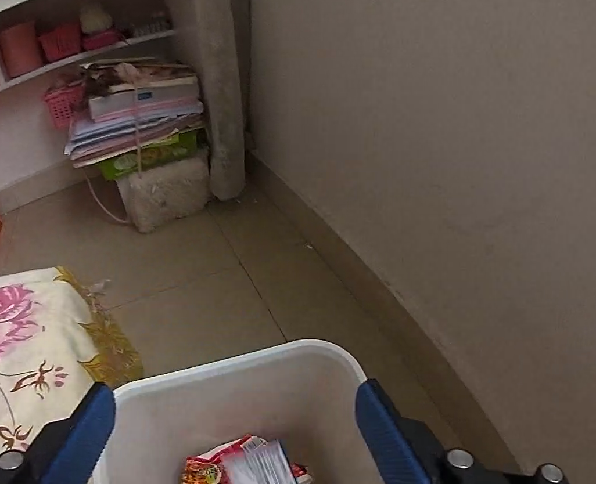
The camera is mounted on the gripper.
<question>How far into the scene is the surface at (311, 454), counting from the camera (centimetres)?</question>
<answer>36 cm</answer>
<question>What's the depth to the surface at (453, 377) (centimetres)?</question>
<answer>47 cm</answer>
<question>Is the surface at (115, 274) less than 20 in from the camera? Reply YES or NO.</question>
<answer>NO</answer>
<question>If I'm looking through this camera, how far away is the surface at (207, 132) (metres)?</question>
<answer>0.79 m</answer>
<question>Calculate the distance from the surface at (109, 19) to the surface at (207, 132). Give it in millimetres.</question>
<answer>420 mm</answer>
